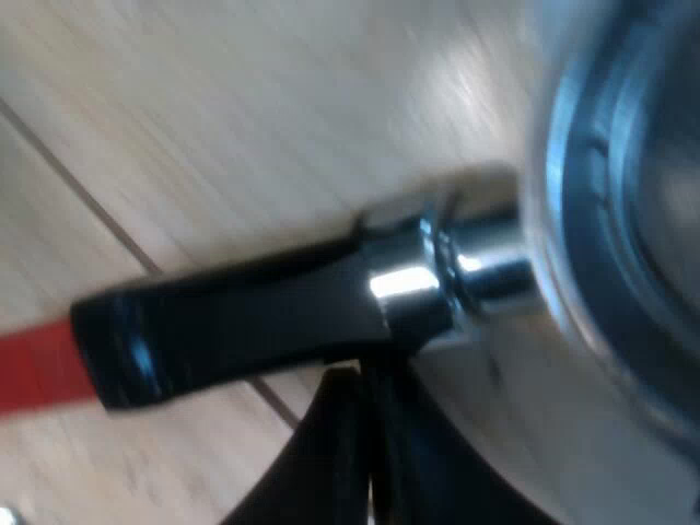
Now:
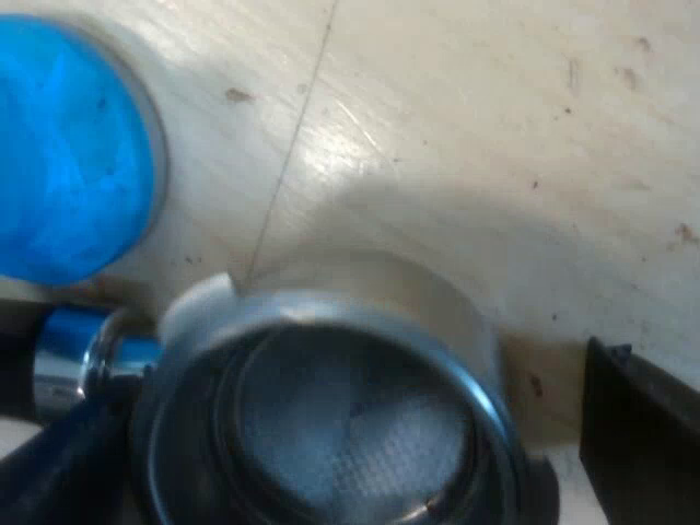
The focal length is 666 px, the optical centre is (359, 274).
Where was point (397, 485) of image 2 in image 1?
out of view
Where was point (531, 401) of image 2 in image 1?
out of view
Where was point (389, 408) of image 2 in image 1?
out of view
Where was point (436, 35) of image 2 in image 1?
out of view
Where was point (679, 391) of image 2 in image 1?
on the gripper
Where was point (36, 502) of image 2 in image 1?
on the gripper
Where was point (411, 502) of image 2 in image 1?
out of view
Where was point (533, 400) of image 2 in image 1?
out of view
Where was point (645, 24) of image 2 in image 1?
out of view
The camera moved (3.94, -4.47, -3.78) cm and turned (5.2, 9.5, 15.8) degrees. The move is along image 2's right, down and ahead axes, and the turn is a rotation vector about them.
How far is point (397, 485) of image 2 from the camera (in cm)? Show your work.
Match in image 1: out of view, so can't triangulate
Depth ≈ 12.0 cm
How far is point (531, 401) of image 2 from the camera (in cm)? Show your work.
Match in image 1: out of view, so can't triangulate
Depth ≈ 12.6 cm
